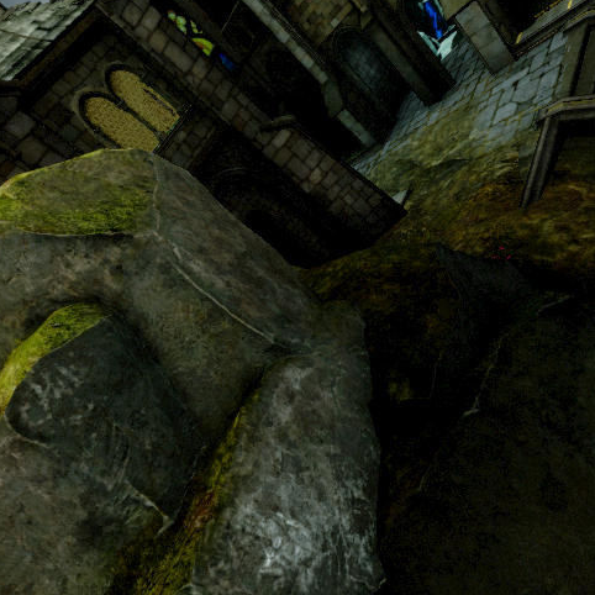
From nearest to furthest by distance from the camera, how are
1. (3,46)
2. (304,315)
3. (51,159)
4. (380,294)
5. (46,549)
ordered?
(46,549), (304,315), (380,294), (51,159), (3,46)

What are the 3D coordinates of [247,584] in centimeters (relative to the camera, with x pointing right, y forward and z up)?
(-29, 220, -164)

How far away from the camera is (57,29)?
850 cm

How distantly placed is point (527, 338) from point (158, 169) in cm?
370

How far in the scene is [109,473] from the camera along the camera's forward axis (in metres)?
2.49

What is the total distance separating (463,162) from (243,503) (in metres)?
11.6

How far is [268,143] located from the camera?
1058 cm

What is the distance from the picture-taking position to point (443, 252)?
4.52m

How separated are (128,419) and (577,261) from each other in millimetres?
7812

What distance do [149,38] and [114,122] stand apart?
3.97 meters

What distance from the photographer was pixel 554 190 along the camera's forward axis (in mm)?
8640

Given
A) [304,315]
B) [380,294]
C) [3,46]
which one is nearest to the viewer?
[304,315]

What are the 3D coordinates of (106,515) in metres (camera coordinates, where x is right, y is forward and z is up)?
(-1.23, 2.49, -1.41)

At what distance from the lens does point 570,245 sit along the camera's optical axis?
743cm

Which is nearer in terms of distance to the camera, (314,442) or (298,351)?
(314,442)

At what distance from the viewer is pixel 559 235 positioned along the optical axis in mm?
7617

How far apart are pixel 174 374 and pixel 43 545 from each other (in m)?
1.35

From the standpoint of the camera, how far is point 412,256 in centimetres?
451

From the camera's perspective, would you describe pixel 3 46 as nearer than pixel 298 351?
No

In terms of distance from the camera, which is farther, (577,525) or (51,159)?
(51,159)

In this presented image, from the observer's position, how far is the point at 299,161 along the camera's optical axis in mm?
10858

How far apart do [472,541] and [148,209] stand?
359 cm

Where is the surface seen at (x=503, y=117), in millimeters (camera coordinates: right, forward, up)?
(5821, 11464, 5078)
